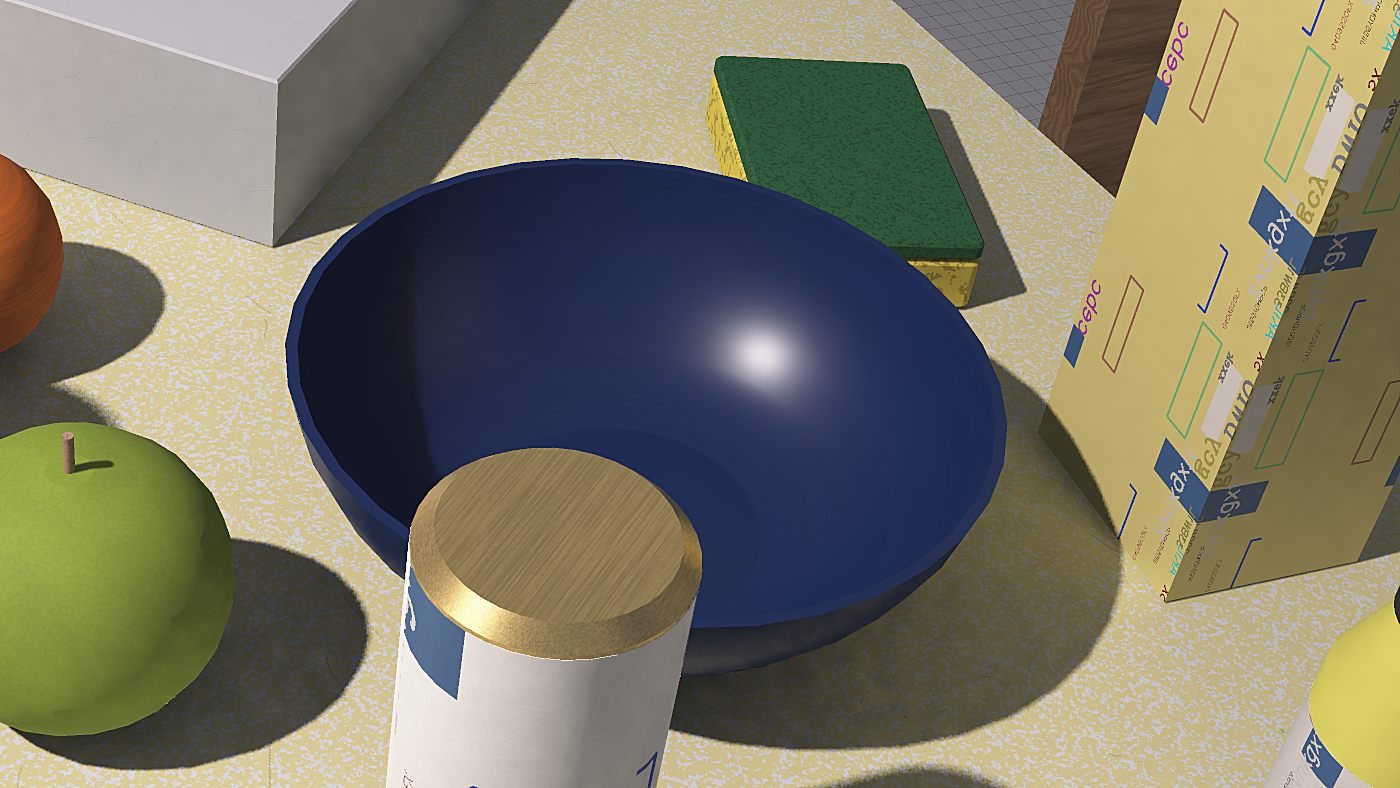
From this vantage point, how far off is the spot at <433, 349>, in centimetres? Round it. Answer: 60 centimetres
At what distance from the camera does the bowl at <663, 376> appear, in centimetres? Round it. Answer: 62 centimetres
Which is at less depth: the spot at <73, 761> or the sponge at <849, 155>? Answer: The spot at <73, 761>
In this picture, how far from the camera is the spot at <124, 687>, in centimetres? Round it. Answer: 48 centimetres
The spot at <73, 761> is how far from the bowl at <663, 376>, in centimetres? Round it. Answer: 20 centimetres
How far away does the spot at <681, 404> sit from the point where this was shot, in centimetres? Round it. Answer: 62 centimetres
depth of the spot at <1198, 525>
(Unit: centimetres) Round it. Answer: 58 centimetres
